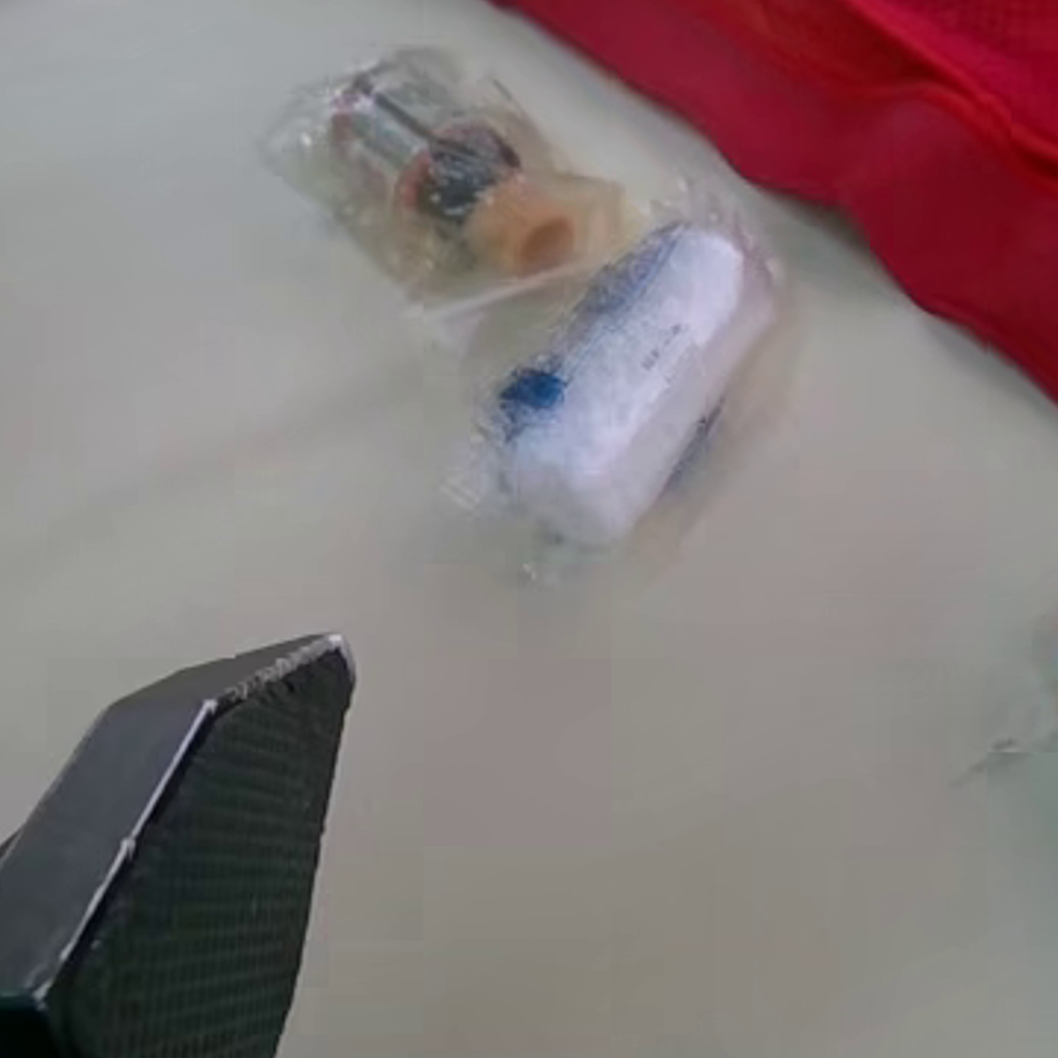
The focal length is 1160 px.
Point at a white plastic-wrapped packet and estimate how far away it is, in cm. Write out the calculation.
Pixel: (412, 142)
Endpoints: (376, 264), (515, 104)
Apparent span = √((515 − 376)² + (264 − 104)²) = 212 px
Real span ≈ 4.5 cm
Depth = focal length × real span / apparent span = 1160 × 4.5 / 212 = 24.6 cm
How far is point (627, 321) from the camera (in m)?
0.211
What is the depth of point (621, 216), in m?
0.255
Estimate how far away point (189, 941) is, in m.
0.067
